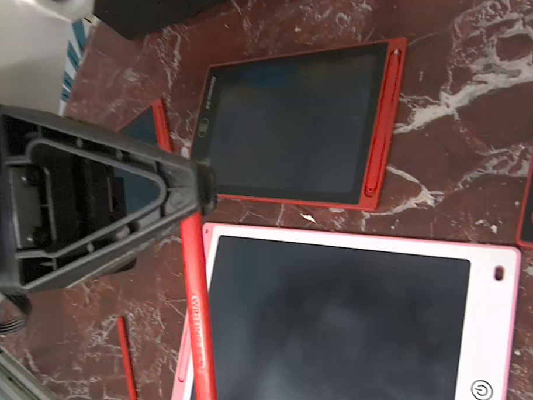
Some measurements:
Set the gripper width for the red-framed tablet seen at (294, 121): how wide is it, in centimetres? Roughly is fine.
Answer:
14cm.
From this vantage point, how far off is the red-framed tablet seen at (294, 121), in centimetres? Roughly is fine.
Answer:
38cm.
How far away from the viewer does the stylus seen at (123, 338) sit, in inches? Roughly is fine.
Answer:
18in.
